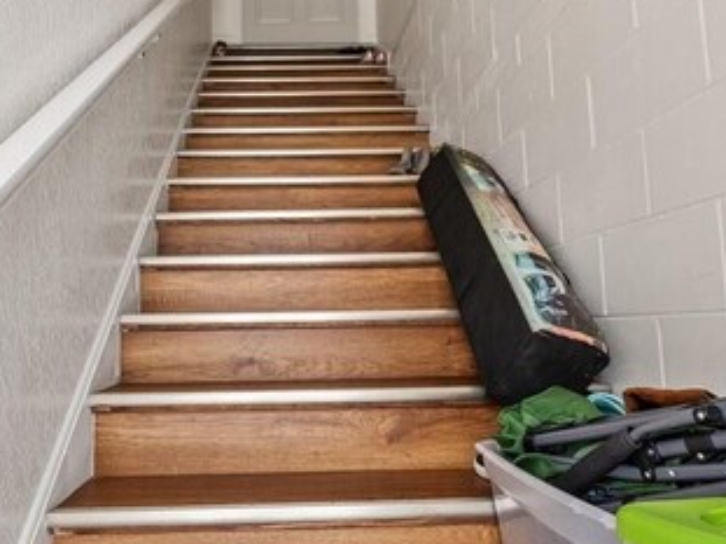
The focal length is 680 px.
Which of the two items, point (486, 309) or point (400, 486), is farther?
point (486, 309)

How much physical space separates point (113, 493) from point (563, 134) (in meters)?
1.24

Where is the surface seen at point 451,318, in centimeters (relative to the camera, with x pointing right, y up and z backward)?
(21, -11, -174)

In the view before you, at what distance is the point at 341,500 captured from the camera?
1201 millimetres

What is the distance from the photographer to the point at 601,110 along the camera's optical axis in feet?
4.72

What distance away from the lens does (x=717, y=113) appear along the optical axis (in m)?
1.10

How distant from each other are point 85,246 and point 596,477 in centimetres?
106

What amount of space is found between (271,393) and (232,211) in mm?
977

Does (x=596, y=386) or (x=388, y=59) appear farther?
(x=388, y=59)

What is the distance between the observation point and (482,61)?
2.18 m

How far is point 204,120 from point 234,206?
2.85 feet

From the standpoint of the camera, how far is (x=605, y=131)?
1431 mm

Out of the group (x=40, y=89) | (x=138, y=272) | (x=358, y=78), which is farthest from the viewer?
(x=358, y=78)

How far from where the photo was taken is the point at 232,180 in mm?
2320

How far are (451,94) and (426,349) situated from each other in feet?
3.94

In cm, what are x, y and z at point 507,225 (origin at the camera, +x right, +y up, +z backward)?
(33, 11, -167)

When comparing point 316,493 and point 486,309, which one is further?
point 486,309

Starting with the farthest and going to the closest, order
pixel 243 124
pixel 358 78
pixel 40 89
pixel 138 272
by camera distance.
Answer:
1. pixel 358 78
2. pixel 243 124
3. pixel 138 272
4. pixel 40 89

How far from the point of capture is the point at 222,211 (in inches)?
89.2

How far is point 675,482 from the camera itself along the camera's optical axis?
2.73ft

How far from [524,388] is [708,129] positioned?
1.94 ft

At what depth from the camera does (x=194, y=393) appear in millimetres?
1425

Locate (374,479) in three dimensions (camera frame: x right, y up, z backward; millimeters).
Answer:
(16, -405, -1353)
